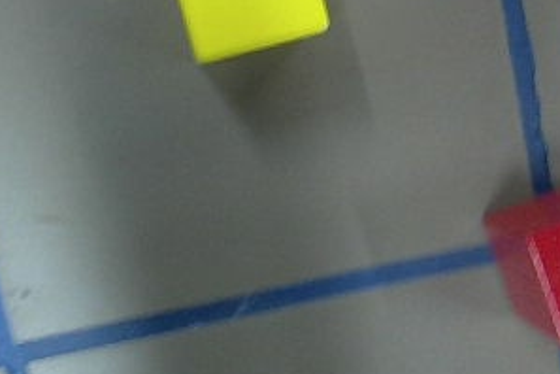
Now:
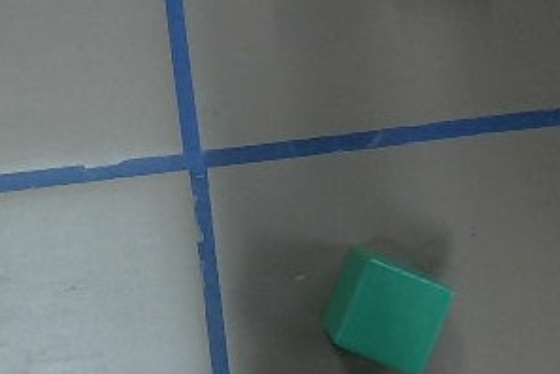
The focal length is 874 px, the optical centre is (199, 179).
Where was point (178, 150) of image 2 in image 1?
out of view
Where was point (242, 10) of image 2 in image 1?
[48, 159]
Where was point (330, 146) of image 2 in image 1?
[183, 322]
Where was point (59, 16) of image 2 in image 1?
out of view
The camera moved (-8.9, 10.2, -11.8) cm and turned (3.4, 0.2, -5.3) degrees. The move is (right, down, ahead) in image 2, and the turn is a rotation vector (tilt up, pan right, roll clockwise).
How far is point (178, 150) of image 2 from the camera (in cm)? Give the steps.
In image 1: out of view, so can't triangulate
Depth by eye ≈ 49.2 cm
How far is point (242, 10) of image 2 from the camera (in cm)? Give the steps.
In image 1: (48, 159)
Lens distortion: small
Without the rotation = (48, 159) rotated by (-3.4, -0.2, 5.3) degrees = (45, 197)
Parallax in x = 45 − 242 = -197 px
Pixels from centre = 45 − 199 = -154 px
Depth = (focal length × move right − pixels from centre × move ahead) ÷ parallax = (874 × (-8.9) − (-154) × (-11.8)) ÷ (-197) = (-7778.6 − 1817.2) ÷ (-197) = -9595.8 ÷ (-197) = 48.7 cm
